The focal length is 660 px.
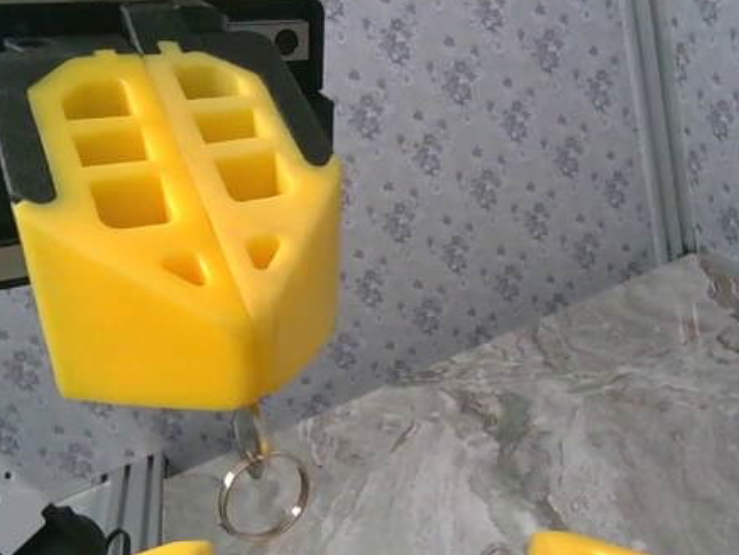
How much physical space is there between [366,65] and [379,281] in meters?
0.251

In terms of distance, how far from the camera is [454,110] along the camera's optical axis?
785mm

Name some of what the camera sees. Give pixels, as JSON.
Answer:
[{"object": "silvery split ring", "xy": [264, 493]}, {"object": "key", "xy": [247, 418]}]

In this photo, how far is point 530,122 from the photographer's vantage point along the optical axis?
2.670 feet

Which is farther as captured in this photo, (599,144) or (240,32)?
(599,144)

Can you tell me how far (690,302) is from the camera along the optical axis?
2.423 ft

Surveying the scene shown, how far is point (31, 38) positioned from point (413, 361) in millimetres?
757

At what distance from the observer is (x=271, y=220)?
3.91 inches

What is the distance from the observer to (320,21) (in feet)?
0.544

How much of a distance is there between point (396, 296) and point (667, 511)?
0.422 meters

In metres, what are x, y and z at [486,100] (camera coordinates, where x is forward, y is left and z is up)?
(0.793, -0.137, 0.208)

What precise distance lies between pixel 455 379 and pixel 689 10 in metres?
0.490

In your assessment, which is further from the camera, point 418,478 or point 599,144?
point 599,144

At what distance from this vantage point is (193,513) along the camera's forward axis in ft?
2.175

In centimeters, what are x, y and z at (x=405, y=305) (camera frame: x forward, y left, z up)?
(83.5, -4.5, -3.6)

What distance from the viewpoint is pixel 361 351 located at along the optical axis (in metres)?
0.836

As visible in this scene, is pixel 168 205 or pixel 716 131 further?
pixel 716 131

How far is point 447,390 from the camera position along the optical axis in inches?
28.66
